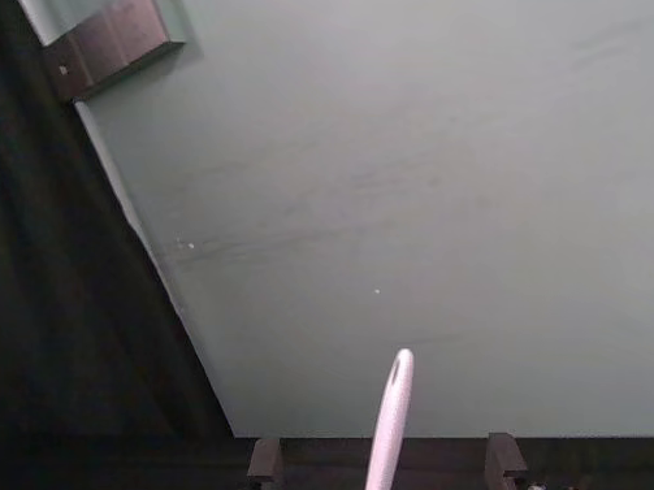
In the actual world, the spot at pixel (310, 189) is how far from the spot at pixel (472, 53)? About 292 millimeters apart.
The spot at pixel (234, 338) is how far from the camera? About 940 millimeters from the camera.
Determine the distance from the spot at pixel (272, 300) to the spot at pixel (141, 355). Around 280 millimeters, point to point.
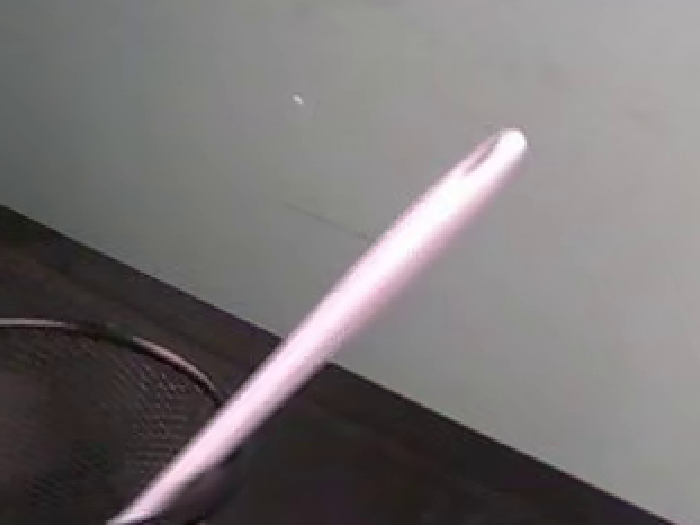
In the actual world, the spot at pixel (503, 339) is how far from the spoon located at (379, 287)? About 565 millimeters apart.
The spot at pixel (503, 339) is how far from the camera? About 746 millimeters from the camera.
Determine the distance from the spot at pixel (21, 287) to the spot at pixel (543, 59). Around 417 millimeters, point to point.
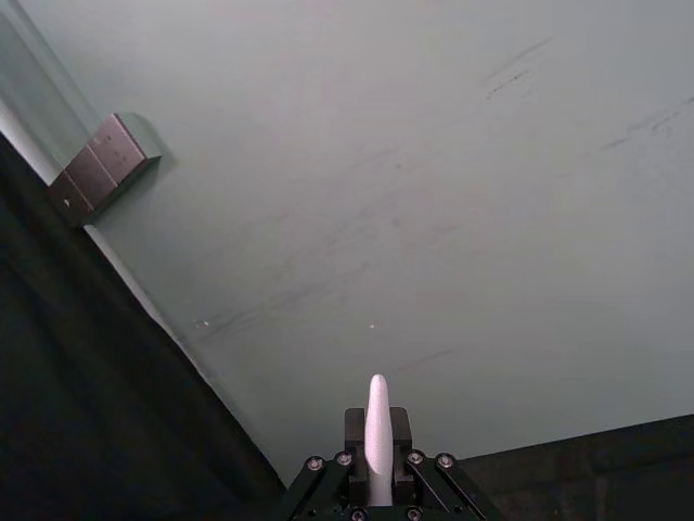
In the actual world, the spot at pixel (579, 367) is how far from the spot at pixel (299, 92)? About 580 millimeters apart.
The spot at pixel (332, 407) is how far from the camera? About 828 millimeters from the camera.
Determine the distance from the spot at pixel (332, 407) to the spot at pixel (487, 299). Around 379 millimeters, point to point.
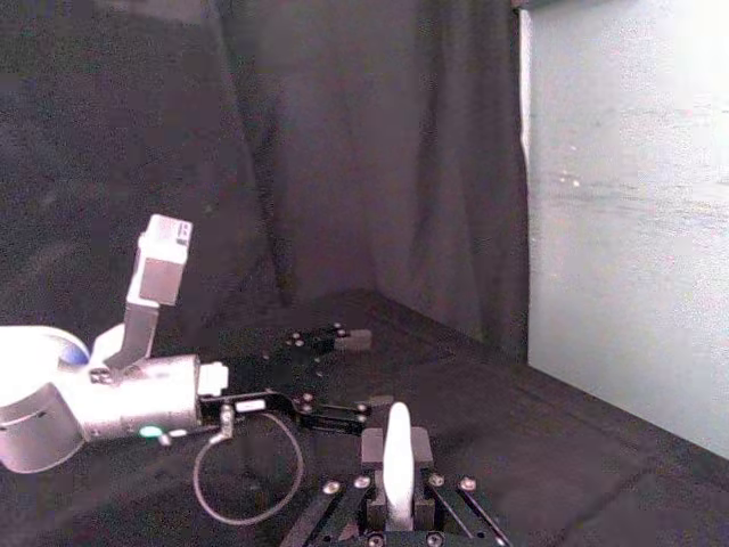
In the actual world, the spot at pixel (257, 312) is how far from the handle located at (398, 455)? About 724 millimeters apart.
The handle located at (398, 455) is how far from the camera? About 136 millimeters from the camera.
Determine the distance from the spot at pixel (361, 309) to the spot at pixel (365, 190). Around 219 millimeters, point to point.
